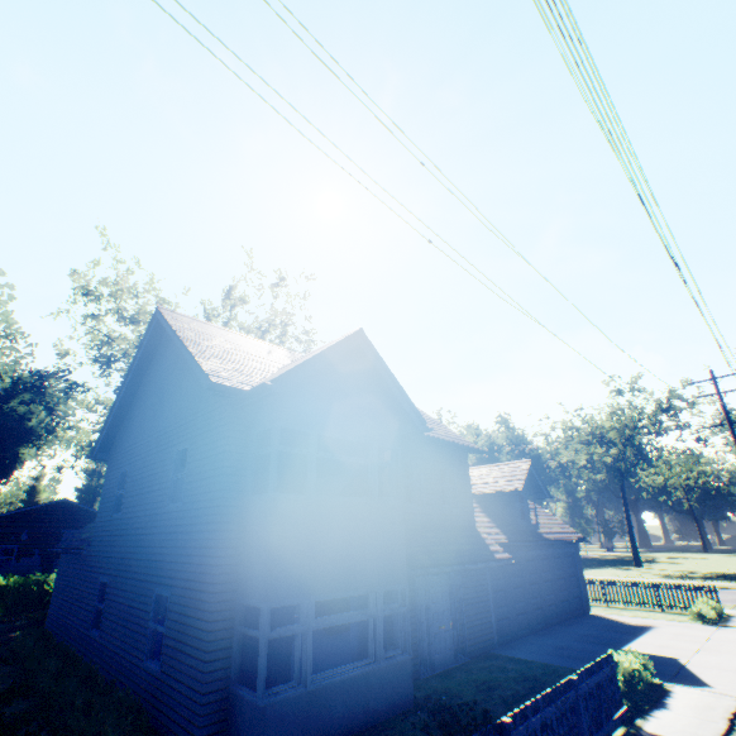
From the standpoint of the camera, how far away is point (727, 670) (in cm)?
1133

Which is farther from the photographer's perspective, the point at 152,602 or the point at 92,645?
the point at 92,645

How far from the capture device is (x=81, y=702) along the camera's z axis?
8067 mm

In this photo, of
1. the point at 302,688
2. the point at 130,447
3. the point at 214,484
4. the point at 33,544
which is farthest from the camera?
the point at 33,544

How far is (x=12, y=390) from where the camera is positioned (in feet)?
103

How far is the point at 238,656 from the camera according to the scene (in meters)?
7.70

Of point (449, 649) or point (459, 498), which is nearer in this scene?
point (449, 649)

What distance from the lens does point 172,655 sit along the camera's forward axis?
8.28 m

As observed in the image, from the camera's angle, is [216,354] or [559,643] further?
[559,643]

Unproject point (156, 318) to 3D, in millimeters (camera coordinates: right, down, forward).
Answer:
(-7450, -1713, 14052)

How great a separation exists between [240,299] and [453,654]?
1128 inches

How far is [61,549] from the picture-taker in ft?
56.4

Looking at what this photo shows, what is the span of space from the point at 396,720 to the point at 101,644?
29.3ft

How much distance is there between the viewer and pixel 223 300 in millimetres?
34511

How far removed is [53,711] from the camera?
8.56 meters

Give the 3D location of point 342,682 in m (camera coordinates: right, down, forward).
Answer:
(-0.53, 6.42, 7.99)

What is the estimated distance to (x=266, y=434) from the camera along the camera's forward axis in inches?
368

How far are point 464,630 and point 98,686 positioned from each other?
10.3 m

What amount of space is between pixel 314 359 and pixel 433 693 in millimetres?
8842

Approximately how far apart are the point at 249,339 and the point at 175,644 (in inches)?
412

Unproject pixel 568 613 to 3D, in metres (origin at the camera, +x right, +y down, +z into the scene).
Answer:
(9.18, 11.35, 18.47)

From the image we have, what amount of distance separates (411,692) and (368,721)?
145cm

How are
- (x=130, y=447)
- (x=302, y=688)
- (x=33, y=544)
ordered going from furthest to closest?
(x=33, y=544) > (x=130, y=447) > (x=302, y=688)
